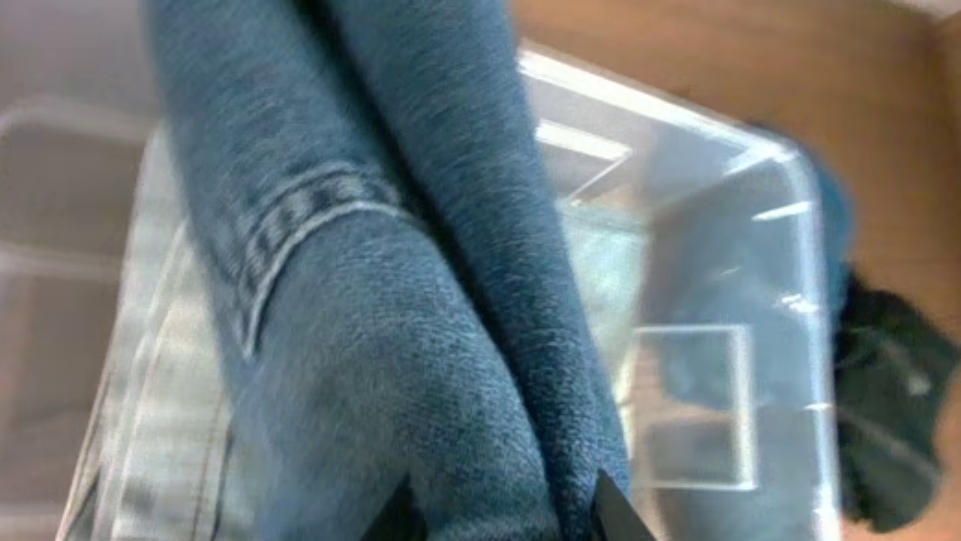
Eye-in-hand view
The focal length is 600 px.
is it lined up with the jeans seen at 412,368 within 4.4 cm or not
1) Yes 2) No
1
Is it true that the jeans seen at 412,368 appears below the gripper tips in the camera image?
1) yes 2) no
2
